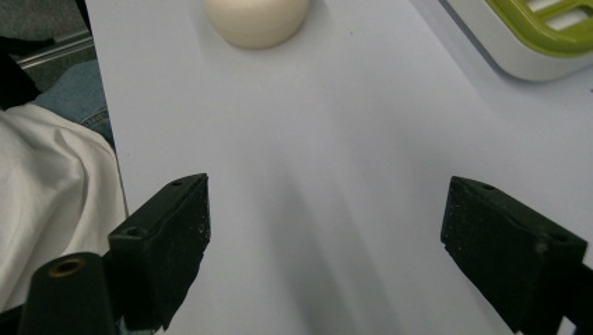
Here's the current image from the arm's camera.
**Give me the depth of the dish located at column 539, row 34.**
14.1 cm.

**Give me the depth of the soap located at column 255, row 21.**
17.0 cm.

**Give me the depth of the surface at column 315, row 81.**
18.1 cm.

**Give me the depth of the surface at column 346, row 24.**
19.3 cm.

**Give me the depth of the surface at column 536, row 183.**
14.9 cm.

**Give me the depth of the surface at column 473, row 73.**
17.3 cm.

